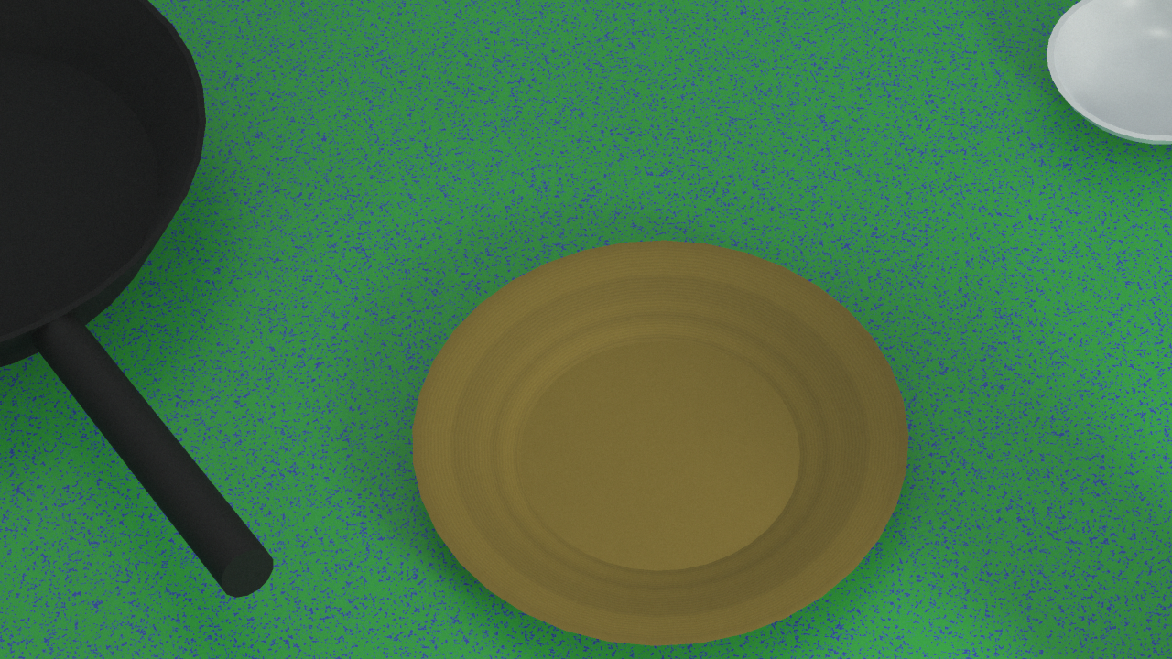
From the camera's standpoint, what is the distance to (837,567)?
3.420ft

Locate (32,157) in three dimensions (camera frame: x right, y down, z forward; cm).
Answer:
(-24.9, -7.7, 120.3)

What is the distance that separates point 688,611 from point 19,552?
27.2 centimetres

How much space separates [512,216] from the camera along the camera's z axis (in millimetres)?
1179

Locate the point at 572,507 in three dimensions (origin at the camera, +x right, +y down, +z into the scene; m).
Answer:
(-0.005, 0.072, 1.079)

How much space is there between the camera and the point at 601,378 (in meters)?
1.118

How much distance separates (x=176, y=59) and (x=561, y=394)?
0.783ft

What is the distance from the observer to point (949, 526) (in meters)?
1.073

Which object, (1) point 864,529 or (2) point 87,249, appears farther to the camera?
(2) point 87,249

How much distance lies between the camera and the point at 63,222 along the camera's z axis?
1.179 meters

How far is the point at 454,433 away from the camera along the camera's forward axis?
3.580 ft

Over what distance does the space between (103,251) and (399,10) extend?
19.2cm

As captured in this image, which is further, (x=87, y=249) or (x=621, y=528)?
(x=87, y=249)

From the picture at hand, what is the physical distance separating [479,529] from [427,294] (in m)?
0.135

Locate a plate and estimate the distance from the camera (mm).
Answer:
(660, 443), 1097 mm

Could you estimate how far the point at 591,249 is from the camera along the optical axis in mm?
1142

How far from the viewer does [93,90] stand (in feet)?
4.026

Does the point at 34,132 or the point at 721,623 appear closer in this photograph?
the point at 721,623
